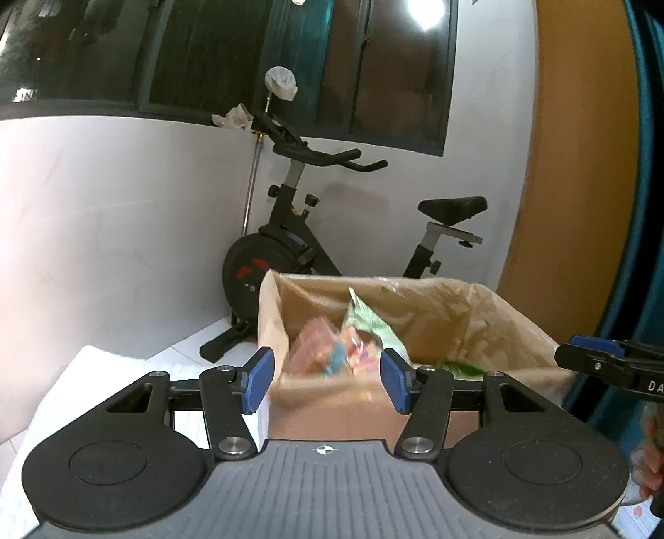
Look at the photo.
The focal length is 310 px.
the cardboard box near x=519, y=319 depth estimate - 13 inches
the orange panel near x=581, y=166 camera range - 20 inches
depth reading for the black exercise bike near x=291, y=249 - 47 inches
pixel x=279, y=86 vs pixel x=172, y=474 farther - pixel x=279, y=86
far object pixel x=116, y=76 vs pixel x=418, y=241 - pixel x=418, y=241
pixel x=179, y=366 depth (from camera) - 20 inches
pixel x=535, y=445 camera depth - 2 inches
